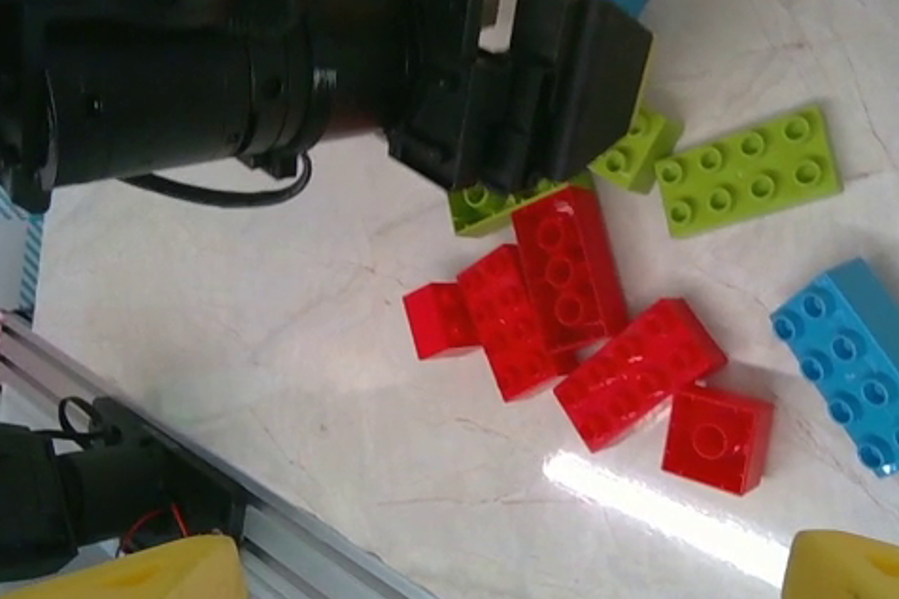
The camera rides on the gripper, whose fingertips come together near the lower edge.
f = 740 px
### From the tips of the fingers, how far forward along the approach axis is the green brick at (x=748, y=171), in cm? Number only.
19.6

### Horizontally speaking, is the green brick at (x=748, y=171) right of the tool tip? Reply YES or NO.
YES.

